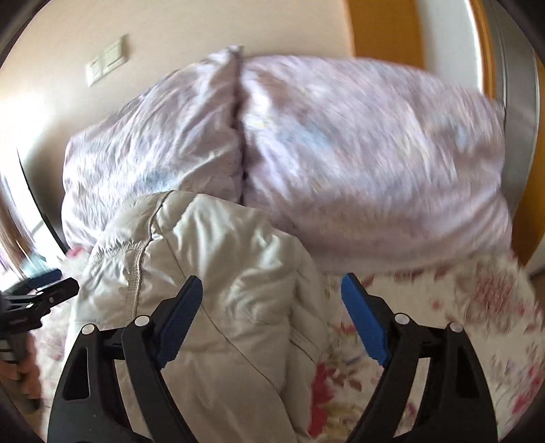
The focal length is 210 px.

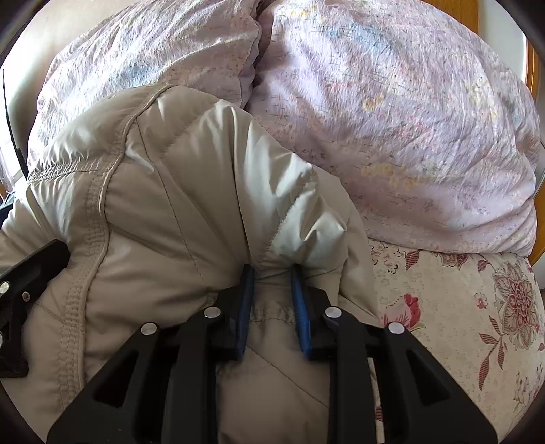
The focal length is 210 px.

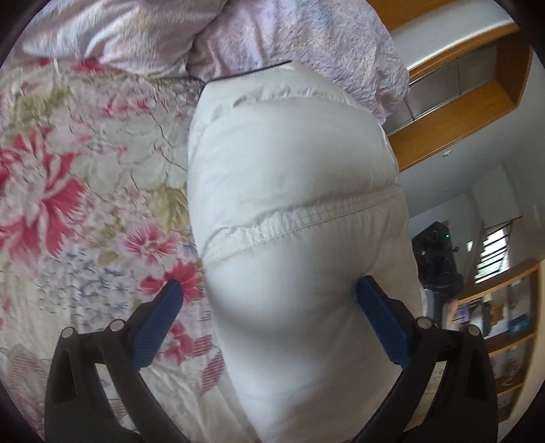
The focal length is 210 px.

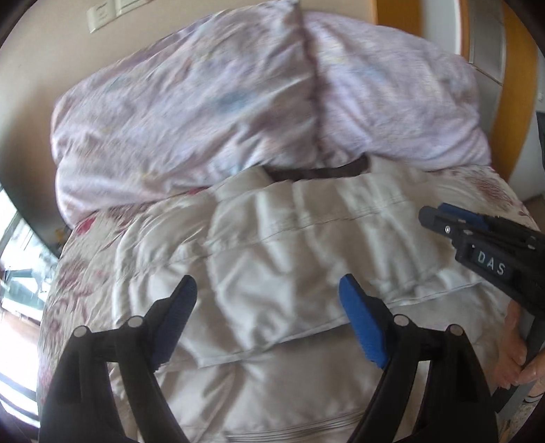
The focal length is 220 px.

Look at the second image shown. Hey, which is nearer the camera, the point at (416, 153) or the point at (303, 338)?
The point at (303, 338)
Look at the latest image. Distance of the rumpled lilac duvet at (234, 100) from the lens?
11.8 in
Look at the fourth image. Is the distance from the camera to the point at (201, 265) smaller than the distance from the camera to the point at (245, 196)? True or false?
True
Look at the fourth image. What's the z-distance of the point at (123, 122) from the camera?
11.9 in
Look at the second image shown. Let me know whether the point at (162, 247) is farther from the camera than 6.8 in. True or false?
False
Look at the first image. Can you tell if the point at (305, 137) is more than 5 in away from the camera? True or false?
True
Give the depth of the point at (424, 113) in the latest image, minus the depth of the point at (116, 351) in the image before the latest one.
10.2 in
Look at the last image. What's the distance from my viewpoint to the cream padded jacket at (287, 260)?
6.7 in
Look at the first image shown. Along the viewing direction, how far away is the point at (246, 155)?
12.8 in
